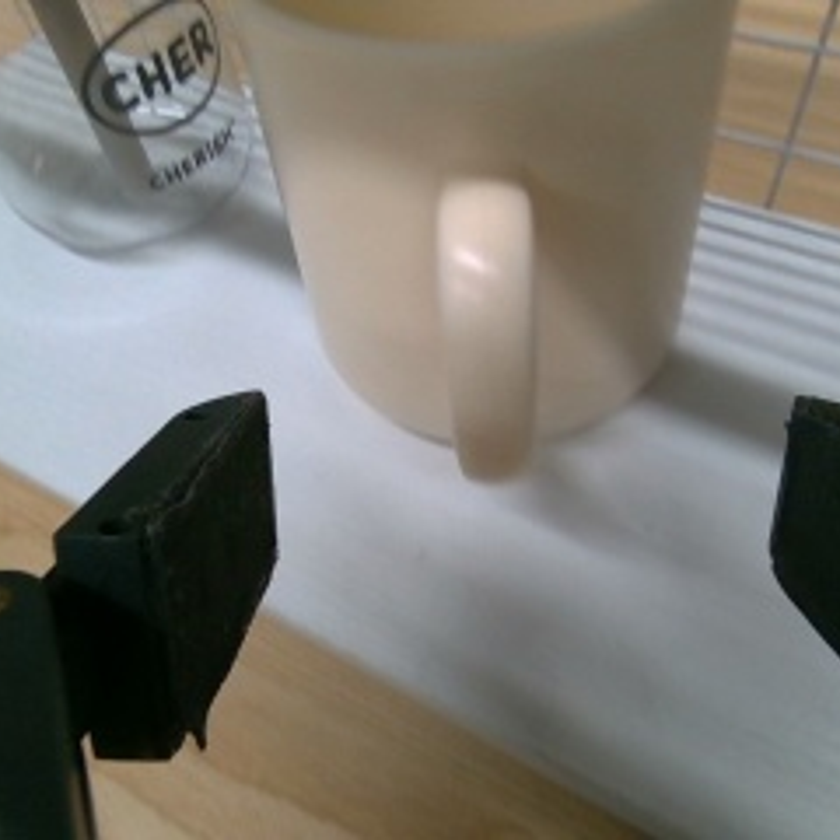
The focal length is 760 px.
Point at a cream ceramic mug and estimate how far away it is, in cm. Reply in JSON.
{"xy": [491, 127], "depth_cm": 10.3}
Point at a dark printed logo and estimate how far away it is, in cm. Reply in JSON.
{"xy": [148, 78], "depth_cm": 17.4}
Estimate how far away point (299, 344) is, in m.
0.188
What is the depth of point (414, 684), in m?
0.140
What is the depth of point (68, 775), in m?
0.048
